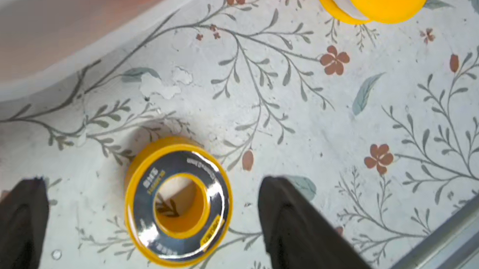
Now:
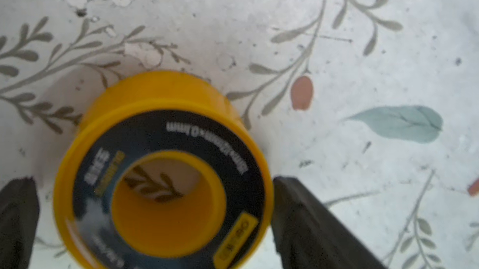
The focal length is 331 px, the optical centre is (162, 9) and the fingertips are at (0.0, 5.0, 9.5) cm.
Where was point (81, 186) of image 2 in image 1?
[140, 188]
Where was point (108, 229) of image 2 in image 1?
[148, 219]
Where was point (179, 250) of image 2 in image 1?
[183, 234]
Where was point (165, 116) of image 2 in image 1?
[186, 154]
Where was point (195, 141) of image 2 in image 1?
[199, 170]
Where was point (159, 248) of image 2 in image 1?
[173, 231]
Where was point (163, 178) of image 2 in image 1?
[172, 203]
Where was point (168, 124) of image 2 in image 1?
[187, 159]
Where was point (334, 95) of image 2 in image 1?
[263, 164]
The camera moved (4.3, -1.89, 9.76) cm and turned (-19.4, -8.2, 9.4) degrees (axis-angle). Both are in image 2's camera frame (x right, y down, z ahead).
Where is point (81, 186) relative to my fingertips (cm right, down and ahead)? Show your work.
Same point in image 1: (140, 188)
Lens distortion: small
Without the rotation = (140, 188) rotated by (19.4, 8.2, -9.4) degrees = (205, 60)
Parallax in y = 60 - 186 = -126 px
Pixels from centre = 60 - 9 = 51 px
Depth = (focal length · move down - pixels from centre · move ahead) / parallax = (331 · (-1.89) - 51 · 9.76) / (-126) = (-625.59 - 497.76) / (-126) = -1123.35 / (-126) = 8.9 cm
Right of the camera ≈ -2.2 cm
Down from the camera ≈ 4.5 cm
From the fingertips = (right, down, depth) - fingertips = (-2.2, 4.5, 8.9) - (0.0, 5.0, 9.5) = (-2.2, -0.5, -0.6) cm
Between the fingers? maybe
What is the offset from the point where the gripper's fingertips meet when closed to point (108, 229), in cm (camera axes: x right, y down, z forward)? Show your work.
Same point in image 1: (148, 219)
Lens distortion: small
Without the rotation = (148, 219) rotated by (19.4, 8.2, -9.4) degrees = (216, 83)
Parallax in y = 83 - 229 = -146 px
Pixels from centre = 83 - 9 = 74 px
Depth = (focal length · move down - pixels from centre · move ahead) / parallax = (331 · (-1.89) - 74 · 9.76) / (-146) = (-625.59 - 722.24) / (-146) = -1347.83 / (-146) = 9.2 cm
Right of the camera ≈ -1.5 cm
Down from the camera ≈ 5.8 cm
From the fingertips = (right, down, depth) - fingertips = (-1.5, 5.8, 9.2) - (0.0, 5.0, 9.5) = (-1.5, 0.8, -0.3) cm
Between the fingers? yes
